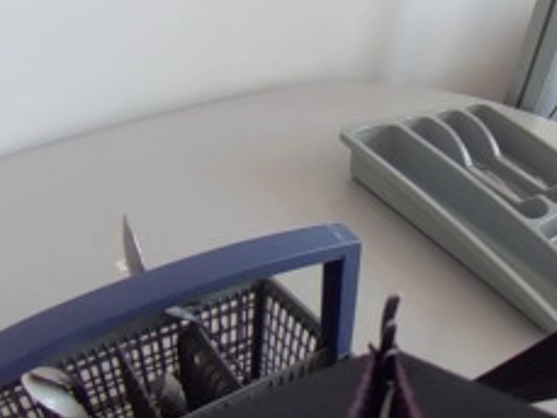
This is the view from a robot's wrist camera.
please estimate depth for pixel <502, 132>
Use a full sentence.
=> Pixel <502, 132> lies at roughly 76.4 centimetres from the camera.
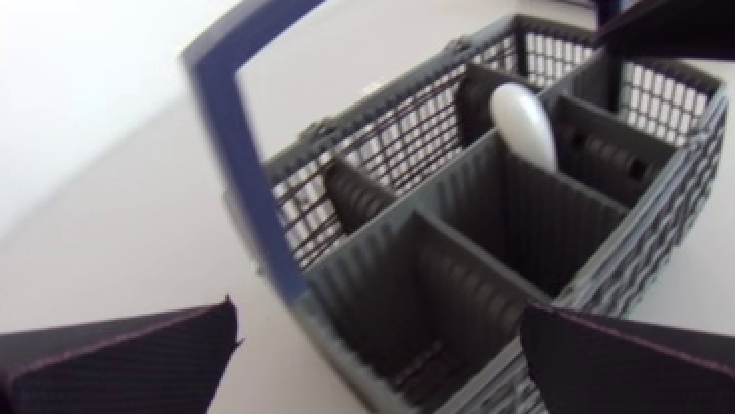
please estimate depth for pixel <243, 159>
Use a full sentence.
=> Pixel <243, 159> lies at roughly 13.1 centimetres from the camera.
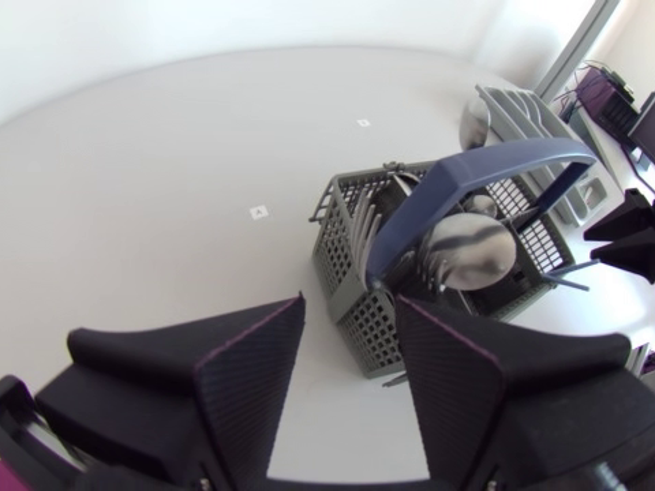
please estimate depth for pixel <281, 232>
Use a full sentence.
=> Pixel <281, 232> lies at roughly 32.8 centimetres from the camera.
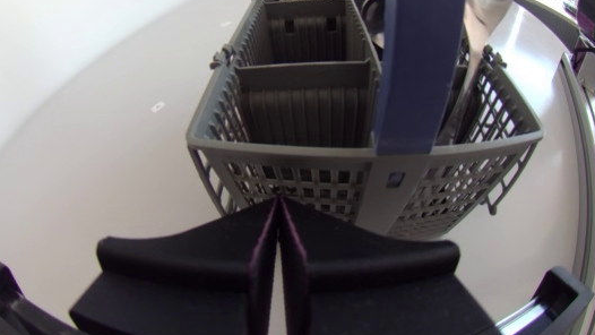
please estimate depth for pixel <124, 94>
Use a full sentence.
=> Pixel <124, 94> lies at roughly 31.9 centimetres from the camera.
